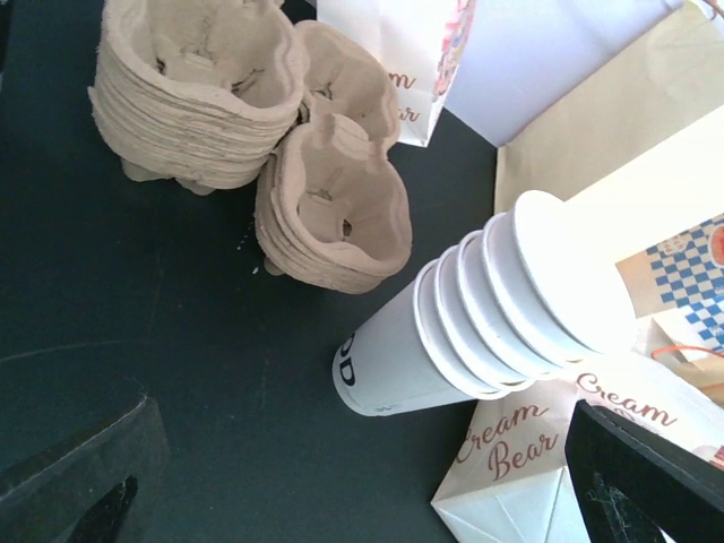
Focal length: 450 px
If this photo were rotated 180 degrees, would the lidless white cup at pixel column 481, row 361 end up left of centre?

yes

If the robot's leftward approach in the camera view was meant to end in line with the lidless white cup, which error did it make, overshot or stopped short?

overshot

